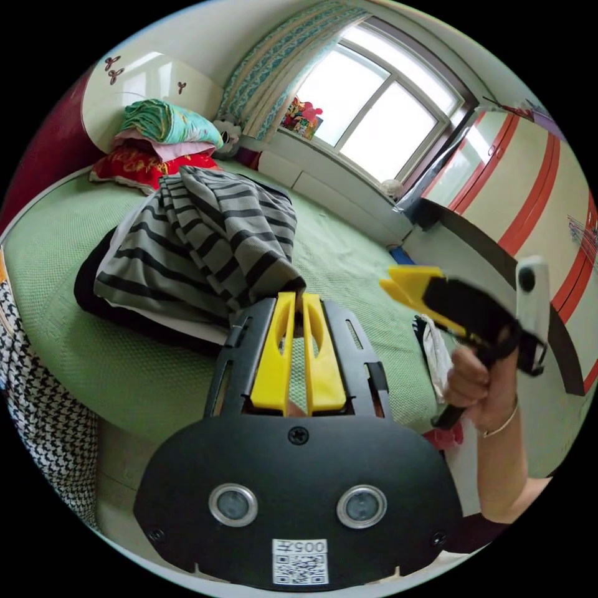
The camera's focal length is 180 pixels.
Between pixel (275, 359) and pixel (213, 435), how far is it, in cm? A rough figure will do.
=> around 4 cm
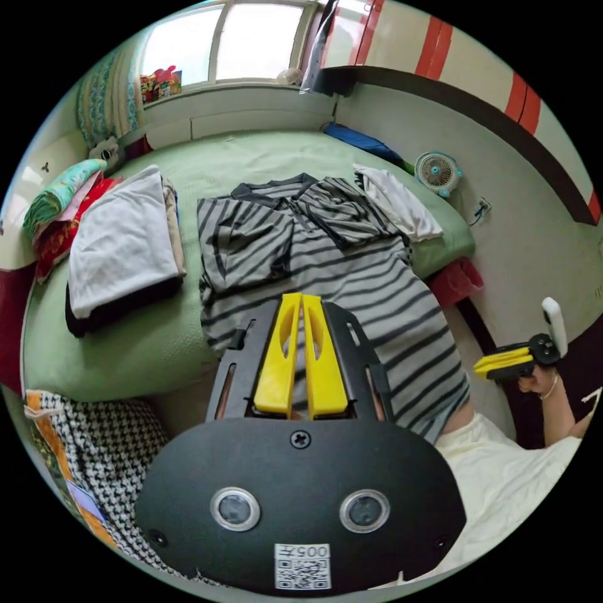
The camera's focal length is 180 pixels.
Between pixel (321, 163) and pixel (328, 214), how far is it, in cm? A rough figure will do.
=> around 39 cm
